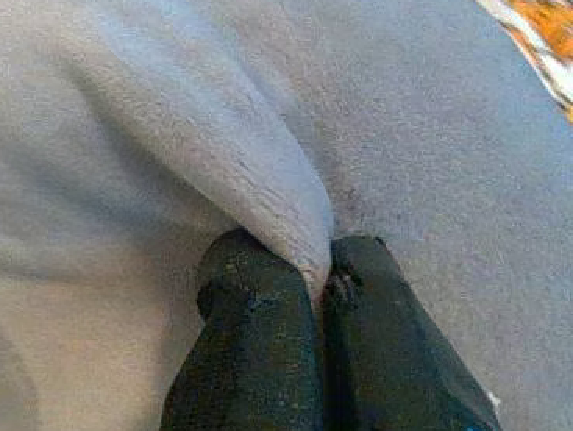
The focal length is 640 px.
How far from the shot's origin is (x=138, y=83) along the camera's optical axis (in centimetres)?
9.2

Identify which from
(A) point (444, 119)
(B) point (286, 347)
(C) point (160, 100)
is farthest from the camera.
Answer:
(A) point (444, 119)

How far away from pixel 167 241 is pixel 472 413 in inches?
2.05

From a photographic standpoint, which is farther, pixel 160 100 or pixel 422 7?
pixel 422 7

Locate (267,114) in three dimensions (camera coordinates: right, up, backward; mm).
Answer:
(-3, 15, -97)

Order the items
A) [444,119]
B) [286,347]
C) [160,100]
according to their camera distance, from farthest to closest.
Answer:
[444,119] → [160,100] → [286,347]

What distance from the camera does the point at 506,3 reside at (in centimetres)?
77.3

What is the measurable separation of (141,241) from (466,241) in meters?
0.054

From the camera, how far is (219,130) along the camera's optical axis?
0.089 m

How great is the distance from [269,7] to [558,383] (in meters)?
0.081

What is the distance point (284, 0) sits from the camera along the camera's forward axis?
12.3 centimetres

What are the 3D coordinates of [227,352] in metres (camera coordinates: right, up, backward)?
(-0.006, -0.015, -0.069)

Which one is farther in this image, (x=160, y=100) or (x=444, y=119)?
(x=444, y=119)

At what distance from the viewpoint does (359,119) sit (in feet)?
0.374

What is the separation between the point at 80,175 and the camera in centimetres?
9.8

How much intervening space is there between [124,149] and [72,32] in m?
0.020

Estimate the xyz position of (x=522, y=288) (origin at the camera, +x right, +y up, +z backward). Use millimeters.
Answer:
(39, -12, -108)

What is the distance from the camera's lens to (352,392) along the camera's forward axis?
2.64 inches

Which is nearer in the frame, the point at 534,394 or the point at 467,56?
the point at 534,394

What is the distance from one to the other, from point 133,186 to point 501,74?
0.264ft

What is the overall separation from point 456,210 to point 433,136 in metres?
0.015

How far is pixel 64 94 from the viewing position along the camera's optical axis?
0.096 m

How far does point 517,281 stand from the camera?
0.108m
